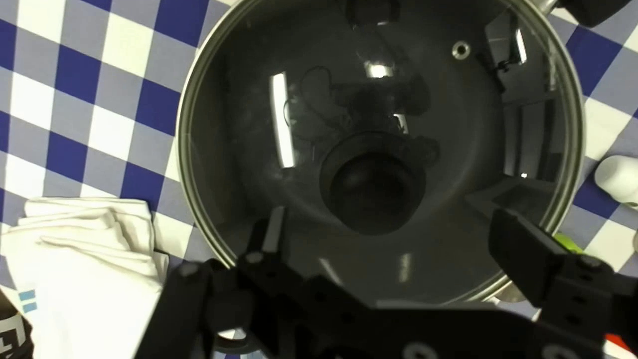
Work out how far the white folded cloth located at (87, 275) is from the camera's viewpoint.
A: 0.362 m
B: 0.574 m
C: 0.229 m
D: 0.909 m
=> A
